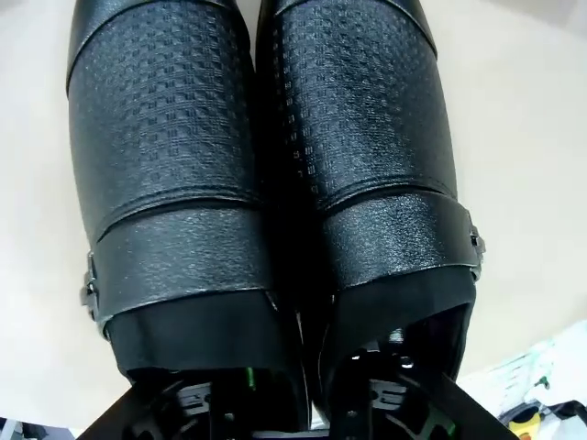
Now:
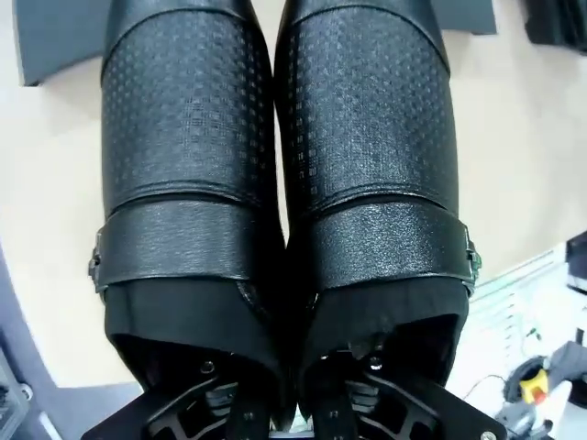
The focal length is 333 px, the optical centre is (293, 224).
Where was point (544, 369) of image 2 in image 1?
[539, 413]
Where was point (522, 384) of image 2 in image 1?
[512, 426]
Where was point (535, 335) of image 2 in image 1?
[543, 384]
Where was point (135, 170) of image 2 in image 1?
moved
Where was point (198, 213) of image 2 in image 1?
moved
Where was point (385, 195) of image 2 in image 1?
moved
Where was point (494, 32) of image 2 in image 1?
out of view
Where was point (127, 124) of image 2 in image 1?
moved
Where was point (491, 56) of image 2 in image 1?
out of view
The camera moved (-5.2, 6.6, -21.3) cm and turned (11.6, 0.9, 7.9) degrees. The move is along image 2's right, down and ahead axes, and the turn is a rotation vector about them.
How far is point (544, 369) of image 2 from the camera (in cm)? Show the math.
In image 1: (539, 413)
Lens distortion: too large to triangulate
Estimated depth ≈ 66.6 cm
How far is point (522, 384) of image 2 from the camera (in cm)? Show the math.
In image 1: (512, 426)
Lens distortion: too large to triangulate
Estimated depth ≈ 67.9 cm
